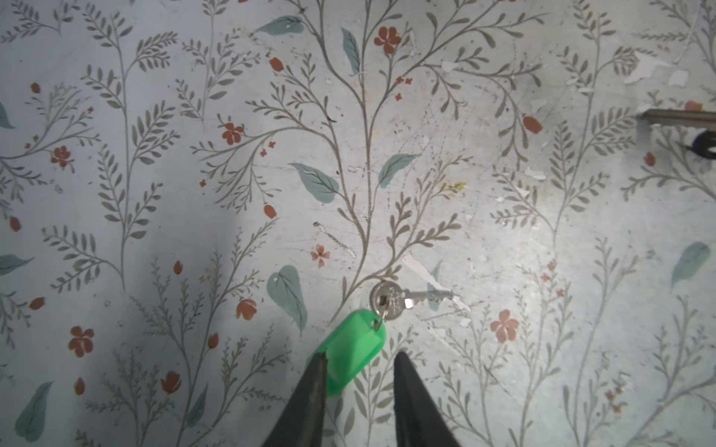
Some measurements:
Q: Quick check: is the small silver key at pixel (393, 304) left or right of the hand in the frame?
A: right
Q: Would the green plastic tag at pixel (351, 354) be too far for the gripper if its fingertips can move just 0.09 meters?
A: No.
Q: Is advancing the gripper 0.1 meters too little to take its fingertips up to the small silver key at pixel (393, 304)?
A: No.
